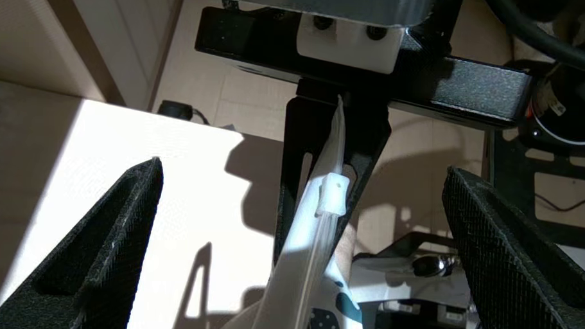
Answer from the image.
Camera distance of the surface at 173,68? (in centimetres) Roughly 116.8 cm
Can you tell if the surface at 402,296 is more than 35 cm away from the camera? Yes
Length of the straight line joining the surface at 241,24 and the surface at 275,148? (in centimetres) Roughly 15.8 cm
Could you work out the distance between the surface at 56,67 and the surface at 124,154? (in centimetres) Roughly 7.0 cm
What's the distance to the surface at 109,172 from the camera position? (in centimetres) Roughly 28.0 cm
